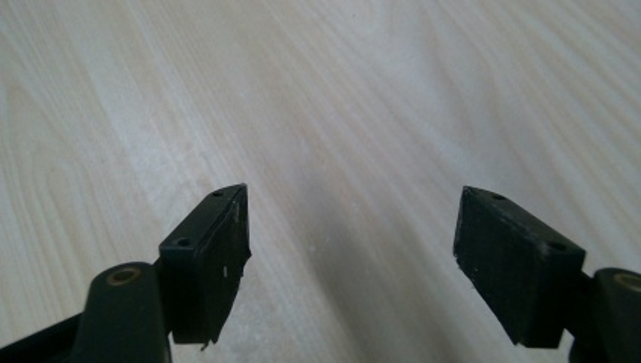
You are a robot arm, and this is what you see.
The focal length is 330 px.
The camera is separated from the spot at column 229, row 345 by 132 mm.
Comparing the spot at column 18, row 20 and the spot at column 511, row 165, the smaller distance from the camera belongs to the spot at column 511, row 165.
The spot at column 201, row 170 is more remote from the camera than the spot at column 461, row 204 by 52 mm.
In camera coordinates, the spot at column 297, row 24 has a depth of 153 mm.
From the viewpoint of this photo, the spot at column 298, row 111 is 145 mm away.
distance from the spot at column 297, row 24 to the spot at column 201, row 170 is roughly 80 mm
